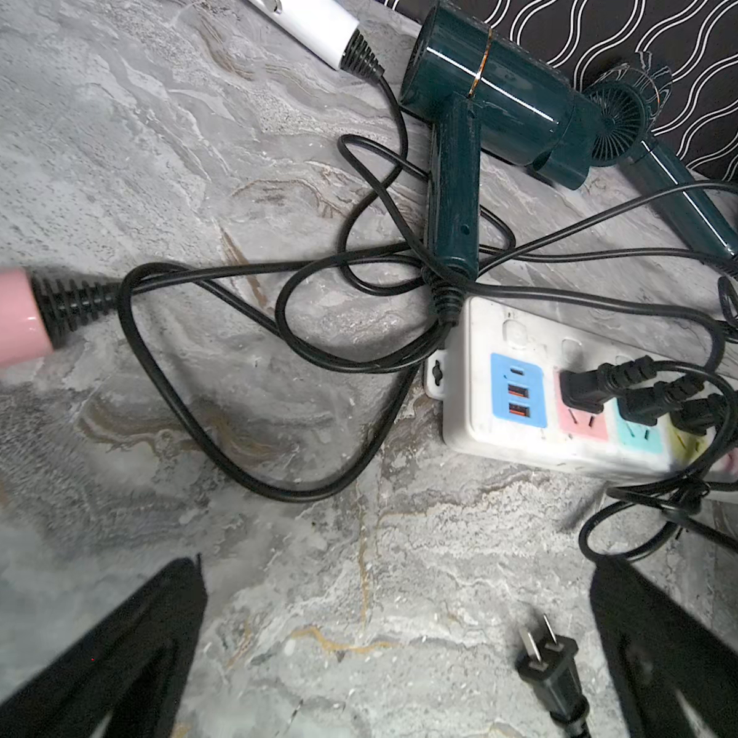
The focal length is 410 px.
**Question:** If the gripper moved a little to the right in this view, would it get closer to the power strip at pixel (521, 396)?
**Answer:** Yes.

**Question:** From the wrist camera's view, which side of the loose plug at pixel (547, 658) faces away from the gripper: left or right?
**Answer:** Right.

